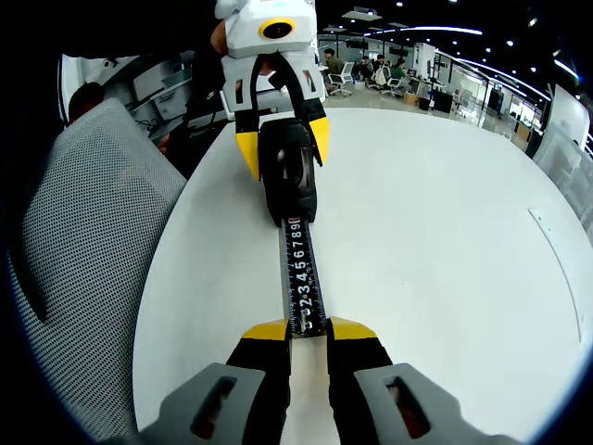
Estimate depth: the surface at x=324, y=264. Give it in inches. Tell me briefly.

In camera coordinates, the surface at x=324, y=264 has a depth of 6 in.

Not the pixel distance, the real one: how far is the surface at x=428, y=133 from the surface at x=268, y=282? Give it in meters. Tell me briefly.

The surface at x=268, y=282 lies at a distance from the surface at x=428, y=133 of about 0.46 m.

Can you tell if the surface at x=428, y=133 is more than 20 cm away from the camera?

yes

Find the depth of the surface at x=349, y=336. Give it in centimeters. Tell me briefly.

The surface at x=349, y=336 has a depth from the camera of 8 cm.

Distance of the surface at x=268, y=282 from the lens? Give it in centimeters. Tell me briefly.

The surface at x=268, y=282 sits 15 cm from the camera.

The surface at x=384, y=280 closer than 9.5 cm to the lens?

no

